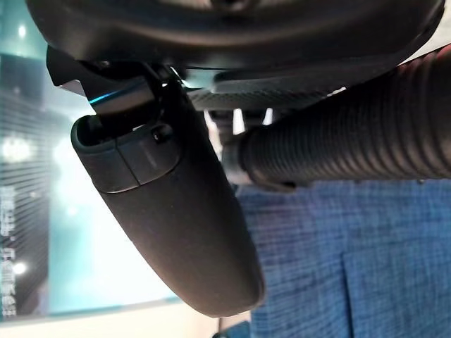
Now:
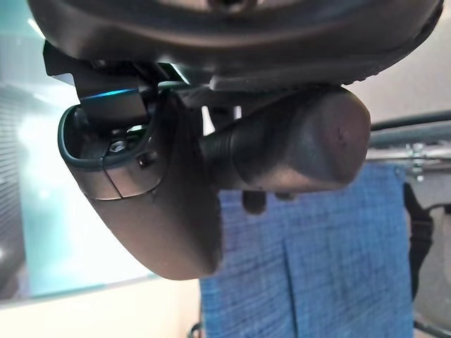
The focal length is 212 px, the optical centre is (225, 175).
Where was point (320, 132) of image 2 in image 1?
moved
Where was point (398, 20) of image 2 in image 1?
on the gripper
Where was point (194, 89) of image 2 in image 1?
moved
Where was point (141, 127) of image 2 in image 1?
moved
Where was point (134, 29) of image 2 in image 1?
on the gripper
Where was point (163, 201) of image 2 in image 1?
on the gripper
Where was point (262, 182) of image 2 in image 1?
moved
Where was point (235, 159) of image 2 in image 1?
moved
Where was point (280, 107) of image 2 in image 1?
on the gripper
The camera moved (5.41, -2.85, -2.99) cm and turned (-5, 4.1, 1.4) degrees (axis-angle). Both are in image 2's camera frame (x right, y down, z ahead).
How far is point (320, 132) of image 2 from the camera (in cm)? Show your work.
Match in image 1: it moved, so can't triangulate
Depth by eye: about 5.6 cm
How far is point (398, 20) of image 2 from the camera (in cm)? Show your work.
Match in image 1: it moves with the camera, so can't triangulate
Depth by eye: about 4.0 cm
